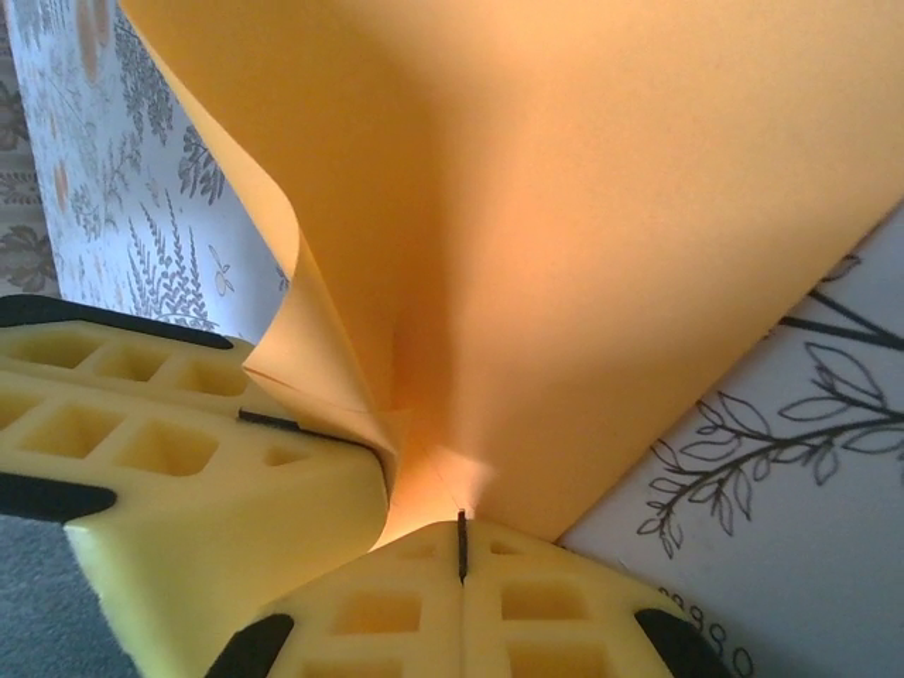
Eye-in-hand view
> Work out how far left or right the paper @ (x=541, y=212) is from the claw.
right: 10mm
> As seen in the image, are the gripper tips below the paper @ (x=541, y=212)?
yes
